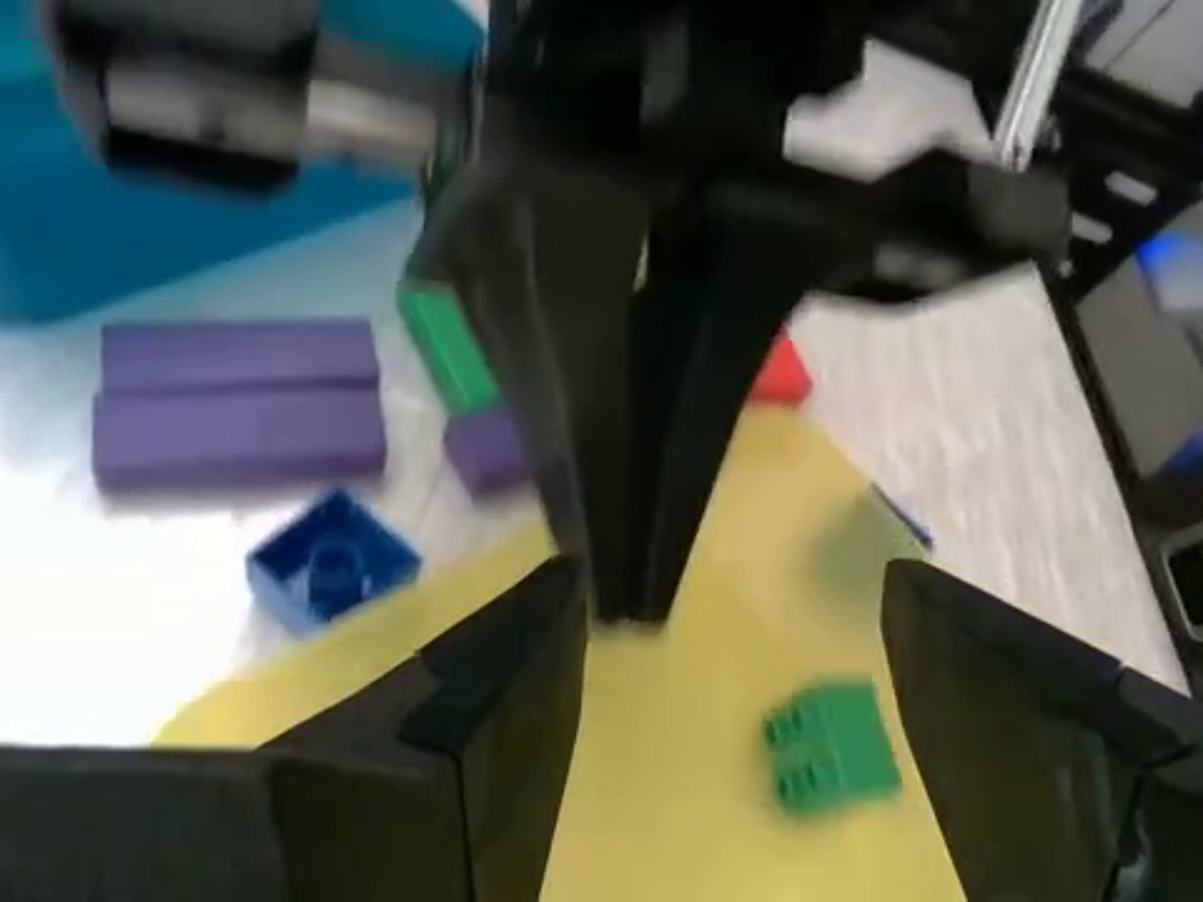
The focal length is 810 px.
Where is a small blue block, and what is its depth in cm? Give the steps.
Position in the image: (334, 557)
Edge pixels: (266, 613), (385, 525)
Size in the image = √((385 − 266)² + (613 − 525)²) = 148 px
Real size ≈ 3.7 cm
Depth = focal length × real size / size in the image = 810 × 3.7 / 148 = 20.2 cm
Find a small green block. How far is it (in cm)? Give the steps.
Position in the image: (833, 742)
Edge pixels: (814, 687), (841, 807)
Size in the image = √((841 − 814)² + (807 − 687)²) = 123 px
Real size ≈ 3.2 cm
Depth = focal length × real size / size in the image = 810 × 3.2 / 123 = 21.1 cm
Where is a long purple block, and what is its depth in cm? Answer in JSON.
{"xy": [236, 434], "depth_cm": 23.0}
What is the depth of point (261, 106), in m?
0.121
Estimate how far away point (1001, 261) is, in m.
0.180
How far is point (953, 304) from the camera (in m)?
0.422
